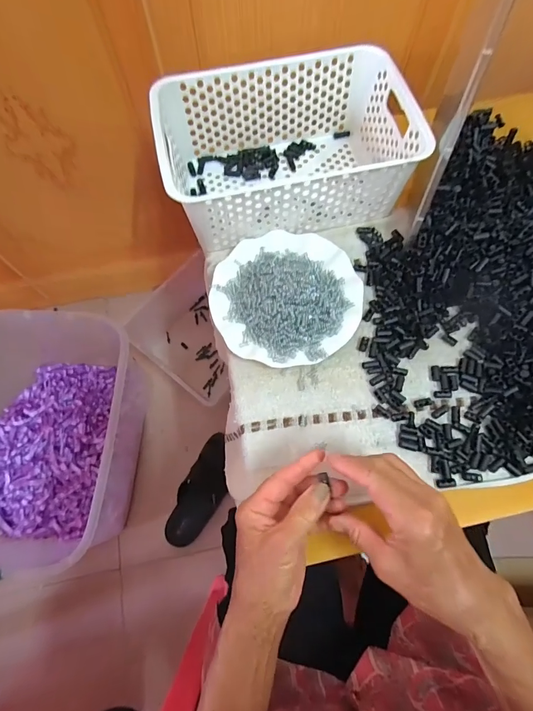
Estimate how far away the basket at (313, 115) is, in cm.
49.0
